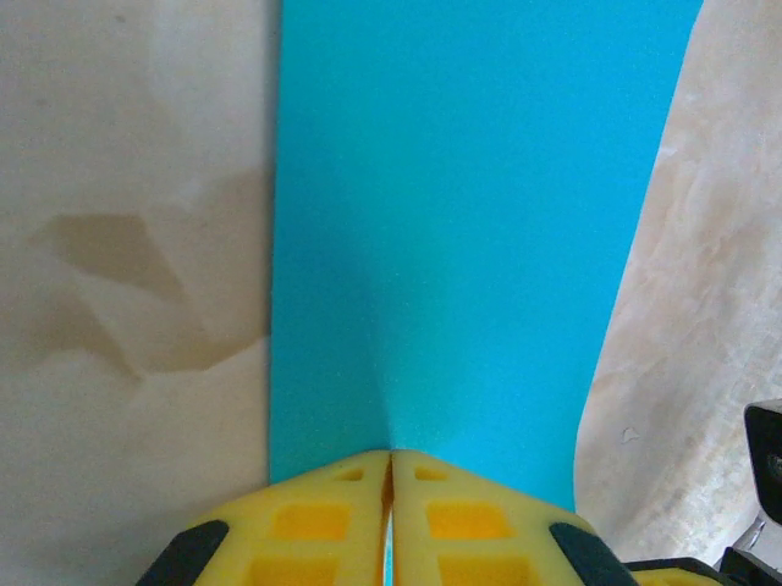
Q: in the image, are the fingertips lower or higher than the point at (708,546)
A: Higher.
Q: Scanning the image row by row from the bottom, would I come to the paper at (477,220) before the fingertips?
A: No.
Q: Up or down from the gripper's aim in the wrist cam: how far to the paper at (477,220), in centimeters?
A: 4.7 centimetres up.
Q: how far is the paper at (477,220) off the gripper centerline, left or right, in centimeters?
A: 1.6 centimetres right.
